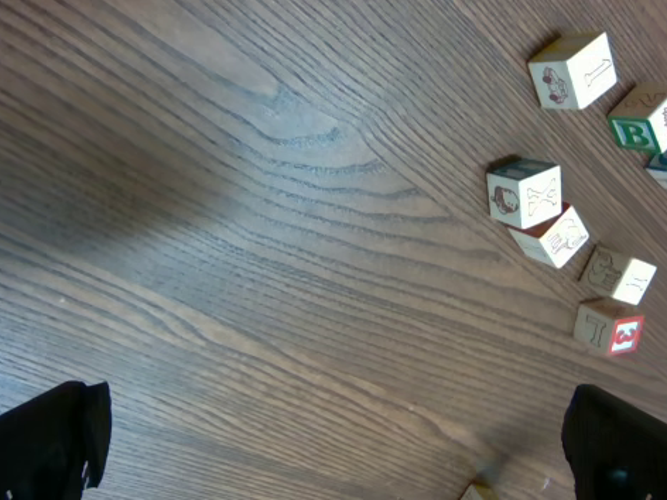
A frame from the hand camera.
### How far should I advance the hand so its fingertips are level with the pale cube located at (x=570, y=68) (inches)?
7.7 in.

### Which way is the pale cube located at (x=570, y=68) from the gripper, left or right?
right

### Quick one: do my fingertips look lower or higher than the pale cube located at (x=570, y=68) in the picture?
Lower.

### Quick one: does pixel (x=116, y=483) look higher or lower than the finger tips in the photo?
Lower.

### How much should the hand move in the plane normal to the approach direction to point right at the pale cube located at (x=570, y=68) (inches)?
Right by 5.4 in / up by 2.0 in.

